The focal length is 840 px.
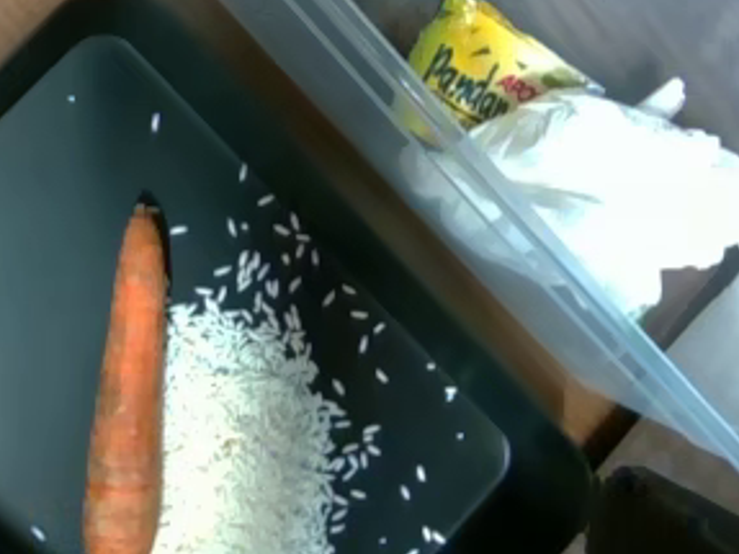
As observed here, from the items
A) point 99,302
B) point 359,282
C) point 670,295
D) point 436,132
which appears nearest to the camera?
point 436,132

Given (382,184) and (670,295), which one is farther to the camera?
(670,295)

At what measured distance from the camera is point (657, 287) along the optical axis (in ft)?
1.16

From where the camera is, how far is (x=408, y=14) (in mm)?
332

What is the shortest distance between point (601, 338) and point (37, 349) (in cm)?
19.5

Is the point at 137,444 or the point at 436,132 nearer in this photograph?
the point at 436,132

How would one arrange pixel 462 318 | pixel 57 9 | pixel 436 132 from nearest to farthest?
pixel 436 132 < pixel 57 9 < pixel 462 318

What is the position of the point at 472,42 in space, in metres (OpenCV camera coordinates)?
(0.038, -0.091, 0.332)

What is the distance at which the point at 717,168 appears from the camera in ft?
1.15

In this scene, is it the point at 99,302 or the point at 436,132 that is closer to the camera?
the point at 436,132

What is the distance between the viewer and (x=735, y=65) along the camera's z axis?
0.35 metres

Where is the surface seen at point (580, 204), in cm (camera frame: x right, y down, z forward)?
(7.4, -2.7, 32.3)

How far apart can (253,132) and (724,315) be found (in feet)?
0.71

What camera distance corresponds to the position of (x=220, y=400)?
12.60 inches

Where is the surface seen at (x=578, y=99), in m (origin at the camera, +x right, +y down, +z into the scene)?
(0.073, -0.064, 0.316)

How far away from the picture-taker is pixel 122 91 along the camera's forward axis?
11.44 inches

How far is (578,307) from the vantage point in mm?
296

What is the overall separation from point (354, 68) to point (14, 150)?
124 mm

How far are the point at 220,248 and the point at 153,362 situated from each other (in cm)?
5.0

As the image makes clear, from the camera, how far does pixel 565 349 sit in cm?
36.0

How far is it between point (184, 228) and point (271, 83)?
6.5 cm

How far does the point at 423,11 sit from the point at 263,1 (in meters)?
0.09

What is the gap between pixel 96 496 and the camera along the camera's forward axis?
0.29 meters
